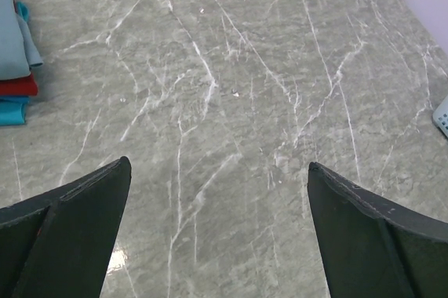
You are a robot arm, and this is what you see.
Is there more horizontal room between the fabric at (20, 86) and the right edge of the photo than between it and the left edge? Yes.
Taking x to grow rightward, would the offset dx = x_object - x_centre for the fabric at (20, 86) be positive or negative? Negative.
